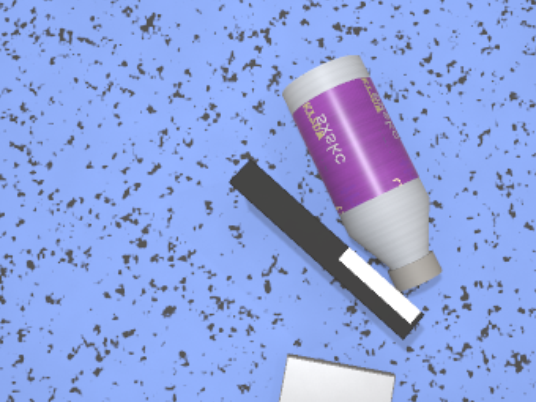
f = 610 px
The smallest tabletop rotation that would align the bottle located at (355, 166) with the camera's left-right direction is 65 deg.
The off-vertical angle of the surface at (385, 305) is 90 deg.
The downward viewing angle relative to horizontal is 85 deg.
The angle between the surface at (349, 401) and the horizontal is 0 deg.
